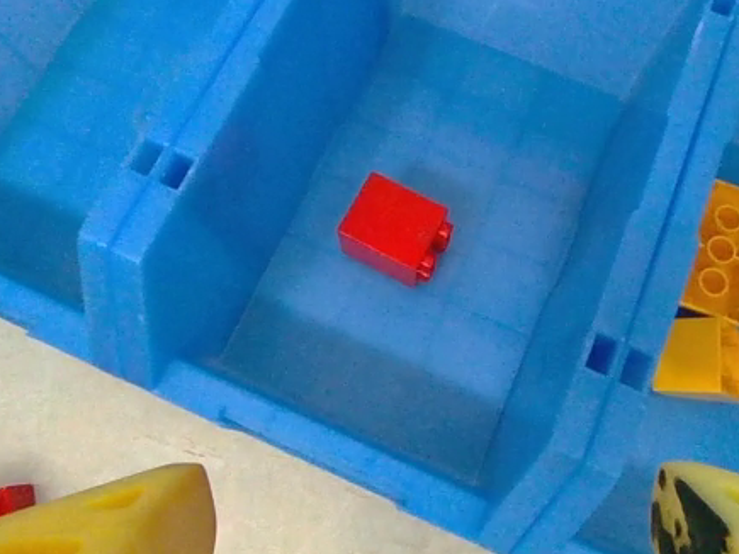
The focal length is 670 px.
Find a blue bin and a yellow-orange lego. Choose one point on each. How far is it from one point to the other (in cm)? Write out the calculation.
Blue bin: at (491, 24), depth ≈ 33.3 cm
Yellow-orange lego: at (738, 211), depth ≈ 30.3 cm
Offset across the image ≈ 14.5 cm
Depth offset = 33.3 - 30.3 = 3.0 cm
Straight-line distance = sqrt(offset across the image^2 + depth offset^2) = sqrt(14.5^2 + 3.0^2) = 14.8 cm
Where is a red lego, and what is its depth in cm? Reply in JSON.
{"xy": [393, 228], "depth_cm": 28.7}
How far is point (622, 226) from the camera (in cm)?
21.5
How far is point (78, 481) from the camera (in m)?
0.284
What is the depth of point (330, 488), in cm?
28.7
